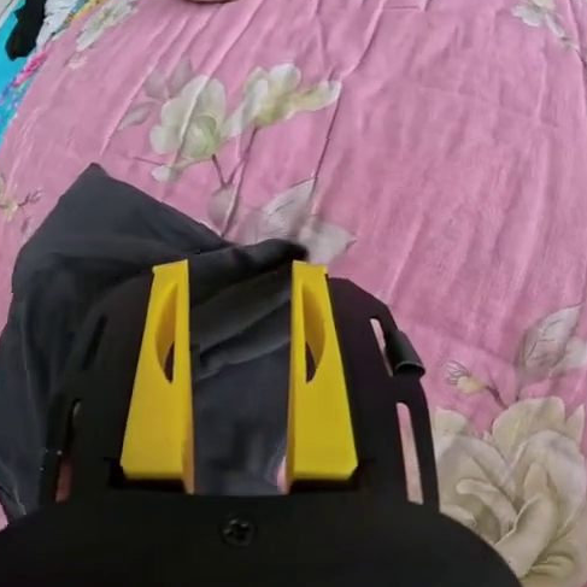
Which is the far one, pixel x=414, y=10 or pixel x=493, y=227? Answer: pixel x=414, y=10
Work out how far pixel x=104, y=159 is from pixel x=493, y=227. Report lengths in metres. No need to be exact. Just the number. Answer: 0.33
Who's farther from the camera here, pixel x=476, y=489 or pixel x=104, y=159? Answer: pixel x=104, y=159
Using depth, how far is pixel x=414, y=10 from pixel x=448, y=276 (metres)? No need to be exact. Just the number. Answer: 0.21
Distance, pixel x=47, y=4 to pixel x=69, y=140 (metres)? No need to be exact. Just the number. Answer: 0.50
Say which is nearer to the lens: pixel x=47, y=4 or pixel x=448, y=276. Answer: pixel x=448, y=276
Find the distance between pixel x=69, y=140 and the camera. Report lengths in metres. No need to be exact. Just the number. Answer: 0.31
